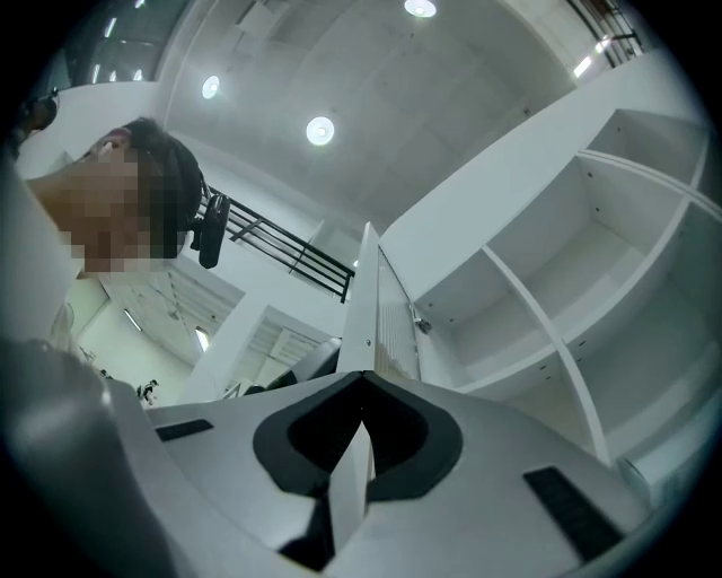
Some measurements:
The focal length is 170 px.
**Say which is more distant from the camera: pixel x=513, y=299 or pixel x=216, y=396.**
Pixel x=216, y=396.

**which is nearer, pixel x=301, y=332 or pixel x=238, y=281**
Pixel x=238, y=281.

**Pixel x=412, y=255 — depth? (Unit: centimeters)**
129 cm.

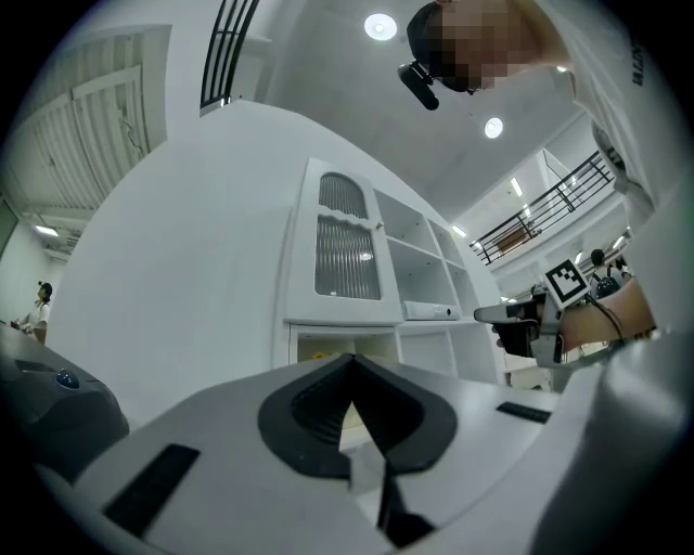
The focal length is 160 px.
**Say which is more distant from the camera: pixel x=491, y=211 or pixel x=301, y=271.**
Pixel x=491, y=211.

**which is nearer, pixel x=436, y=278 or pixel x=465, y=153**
Pixel x=436, y=278.

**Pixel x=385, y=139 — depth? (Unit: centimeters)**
372 cm.

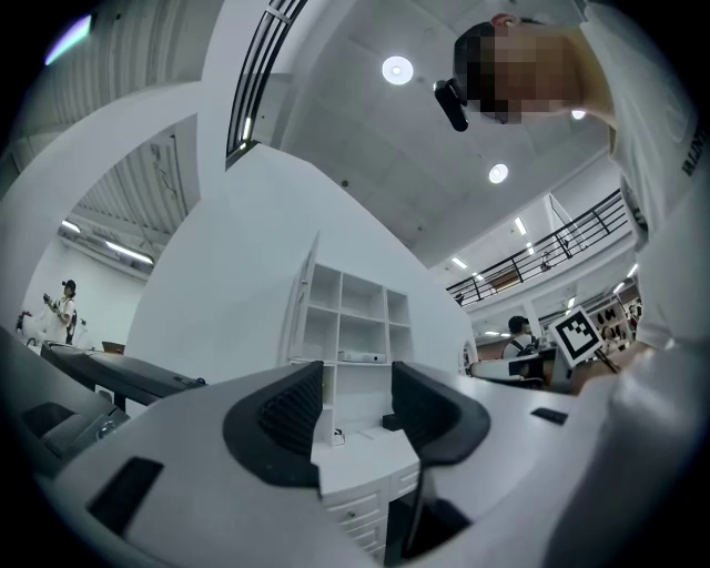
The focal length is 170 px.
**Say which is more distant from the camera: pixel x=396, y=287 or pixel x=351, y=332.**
Pixel x=396, y=287.

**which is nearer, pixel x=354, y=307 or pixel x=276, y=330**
Pixel x=276, y=330.

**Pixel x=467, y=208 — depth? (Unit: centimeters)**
468 cm.

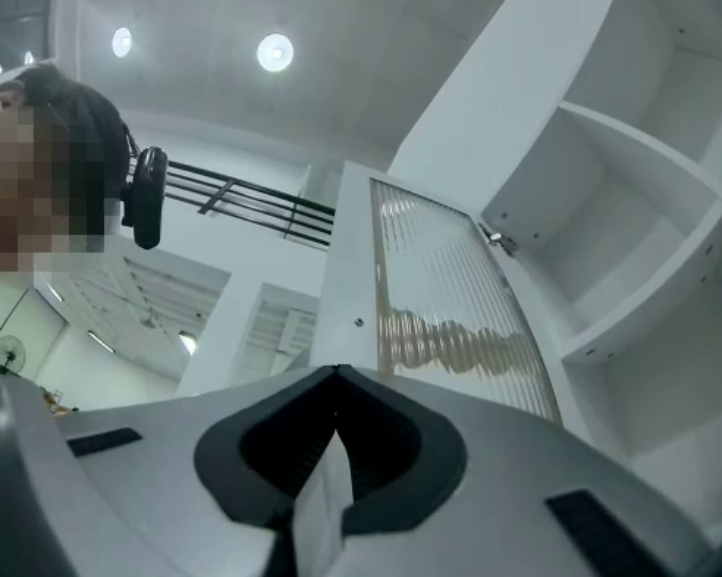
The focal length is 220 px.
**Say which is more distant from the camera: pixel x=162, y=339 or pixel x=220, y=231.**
Pixel x=162, y=339.

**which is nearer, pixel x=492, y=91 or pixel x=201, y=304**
Pixel x=492, y=91.

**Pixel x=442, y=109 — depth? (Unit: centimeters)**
118 cm.

